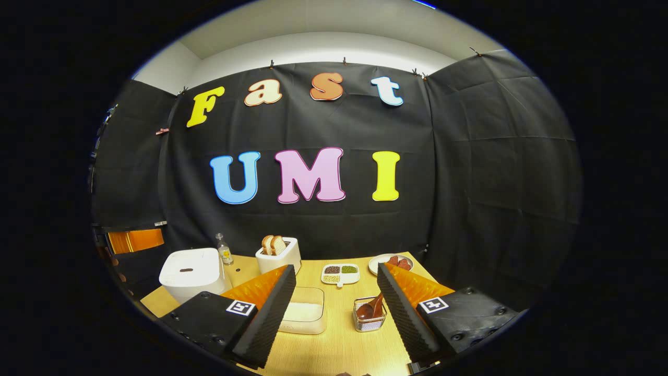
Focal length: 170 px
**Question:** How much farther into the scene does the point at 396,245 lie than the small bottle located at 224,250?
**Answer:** I'd say 30 centimeters.

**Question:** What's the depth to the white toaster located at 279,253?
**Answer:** Maybe 57 centimeters.

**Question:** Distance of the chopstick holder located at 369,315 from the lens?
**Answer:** 31 centimeters from the camera.

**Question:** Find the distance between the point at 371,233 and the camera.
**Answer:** 91 centimeters or so.

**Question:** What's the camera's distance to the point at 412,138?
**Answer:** It's 93 centimeters away.

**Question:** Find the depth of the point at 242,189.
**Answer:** About 80 centimeters from the camera.

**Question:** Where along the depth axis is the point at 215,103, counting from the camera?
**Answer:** About 68 centimeters.

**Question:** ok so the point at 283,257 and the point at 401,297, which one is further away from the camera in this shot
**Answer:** The point at 283,257 is deeper.

